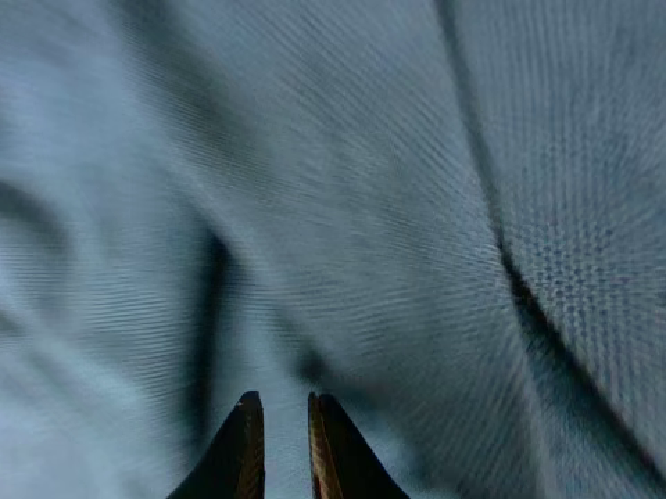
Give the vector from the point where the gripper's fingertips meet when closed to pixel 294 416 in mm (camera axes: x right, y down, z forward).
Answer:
(-1, 7, 16)

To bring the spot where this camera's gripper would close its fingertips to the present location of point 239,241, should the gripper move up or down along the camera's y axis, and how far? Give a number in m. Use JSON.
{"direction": "up", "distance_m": 0.036}

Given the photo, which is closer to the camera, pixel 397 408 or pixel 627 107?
pixel 627 107

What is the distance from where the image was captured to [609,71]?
8.0 centimetres

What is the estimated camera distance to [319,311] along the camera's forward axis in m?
0.104

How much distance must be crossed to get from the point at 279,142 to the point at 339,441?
62mm

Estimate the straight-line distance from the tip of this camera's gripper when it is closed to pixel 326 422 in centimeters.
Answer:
2.0

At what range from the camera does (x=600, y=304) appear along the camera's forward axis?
87 millimetres

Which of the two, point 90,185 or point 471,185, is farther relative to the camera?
point 90,185

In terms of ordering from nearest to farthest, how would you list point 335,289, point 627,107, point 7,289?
point 627,107 < point 335,289 < point 7,289

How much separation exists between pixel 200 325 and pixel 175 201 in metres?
0.032

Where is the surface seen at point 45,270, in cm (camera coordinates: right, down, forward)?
(-8.5, 0.6, 12.5)

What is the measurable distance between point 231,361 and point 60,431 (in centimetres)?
7.3

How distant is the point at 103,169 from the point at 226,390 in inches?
2.60

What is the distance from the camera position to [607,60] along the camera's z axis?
0.079m

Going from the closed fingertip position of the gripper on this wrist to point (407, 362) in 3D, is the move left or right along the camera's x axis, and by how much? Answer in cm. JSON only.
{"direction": "right", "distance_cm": 2.4}

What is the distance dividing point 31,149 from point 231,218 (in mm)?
64

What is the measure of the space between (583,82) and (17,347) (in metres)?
0.166

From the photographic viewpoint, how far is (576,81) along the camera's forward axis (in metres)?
0.081

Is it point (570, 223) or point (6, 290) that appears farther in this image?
point (6, 290)

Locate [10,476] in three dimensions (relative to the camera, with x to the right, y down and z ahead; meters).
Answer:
(-0.115, 0.081, 0.150)

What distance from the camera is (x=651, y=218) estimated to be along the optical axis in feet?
0.271

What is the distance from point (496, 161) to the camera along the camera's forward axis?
87 mm

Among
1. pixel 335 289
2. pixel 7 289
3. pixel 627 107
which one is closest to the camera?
pixel 627 107

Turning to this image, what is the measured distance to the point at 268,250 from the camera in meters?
0.104

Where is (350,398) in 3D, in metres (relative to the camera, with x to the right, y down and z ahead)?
(0.004, 0.035, 0.105)

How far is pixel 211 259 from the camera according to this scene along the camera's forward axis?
109mm
